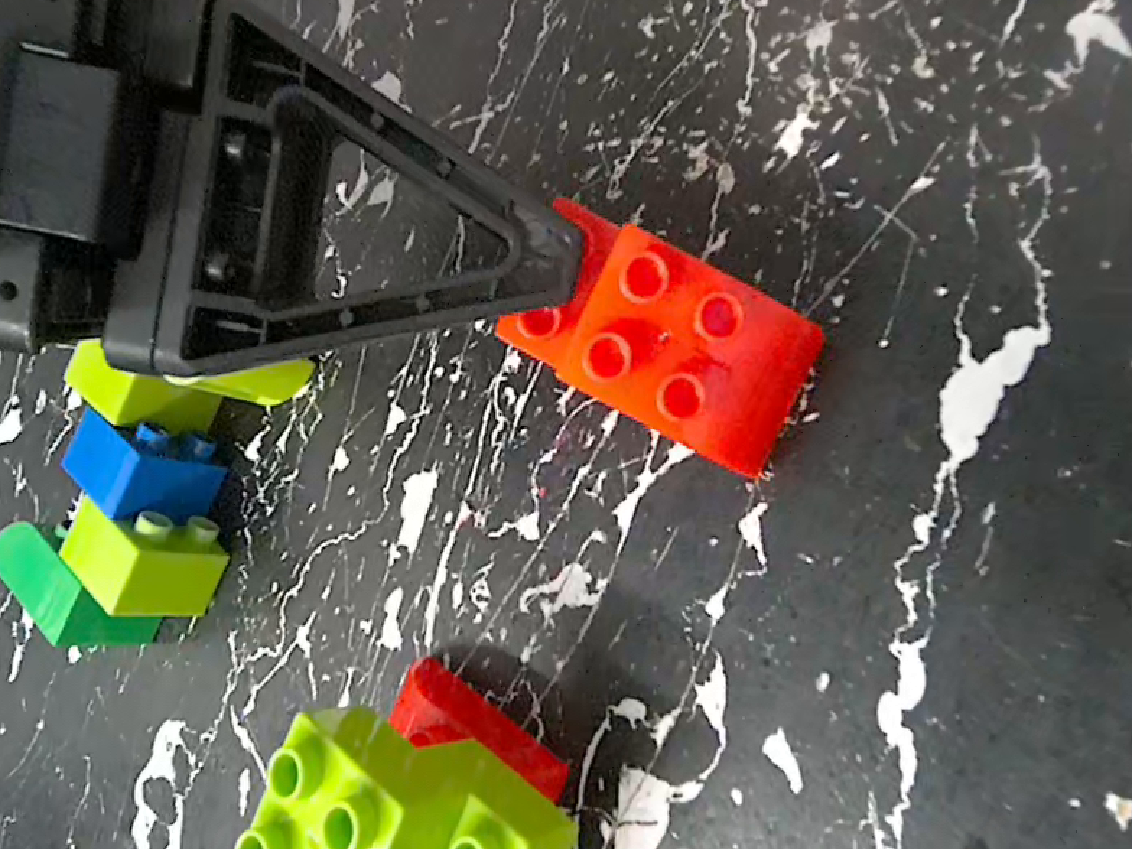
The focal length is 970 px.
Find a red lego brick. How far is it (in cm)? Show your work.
Position in the image: (689, 350)
Edges: (576, 293), (792, 405)
Span in pixels = √((792 - 576)² + (405 - 293)²) = 243 px
Actual span ≈ 4.9 cm
Distance = focal length · actual span / span in pixels = 970 · 4.9 / 243 = 19.6 cm
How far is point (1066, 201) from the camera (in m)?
0.189
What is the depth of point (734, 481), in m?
0.213
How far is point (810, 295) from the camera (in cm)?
21.3
